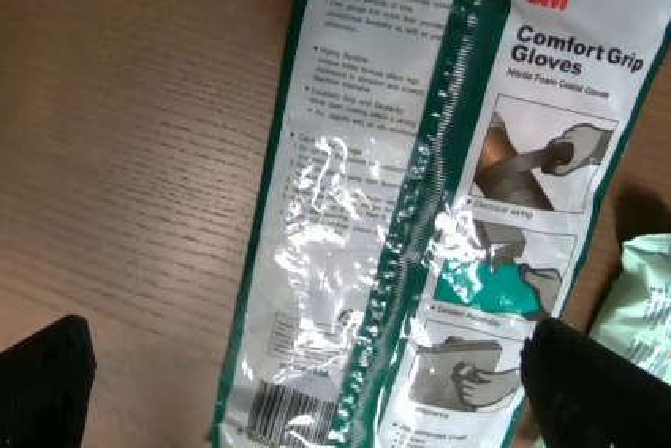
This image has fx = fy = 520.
What's the vertical misalignment between the gripper heading and the barcode, seen in the wrist cam (centimeters)? Answer: Down: 13.0 cm
What forward distance along the approach axis separates the fingertips from the barcode (centimeters)? Answer: 8.5 cm
